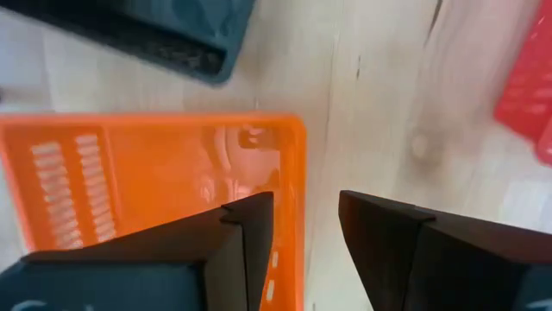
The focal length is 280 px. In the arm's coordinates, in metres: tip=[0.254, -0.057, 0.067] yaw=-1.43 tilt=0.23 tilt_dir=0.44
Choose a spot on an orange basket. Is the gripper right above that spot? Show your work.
Orange basket: pixel (164, 172)
Where the gripper would land: (302, 178)
Error right in the picture ≈ -0.088 m
Error up in the picture ≈ 0.002 m
Picture right, in the arm's axes = (cos(yaw), sin(yaw)) = (cos(-1.43), sin(-1.43)) = (0.140, -0.990)
Picture up, in the arm's axes = (-sin(yaw), cos(yaw)) = (0.990, 0.140)
Move = error right × picture right + error up × picture up = -0.088 × (0.140, -0.990) + 0.002 × (0.990, 0.140) = (-0.010, 0.087) m
New position = tip + move = (0.254, -0.057) + (-0.010, 0.087) = (0.244, 0.030) m
Distance to move = √((-0.010)² + 0.087²) = 0.088 m
Lined up (within 0.02 m)? 0.088 ≥ 0.02, so no
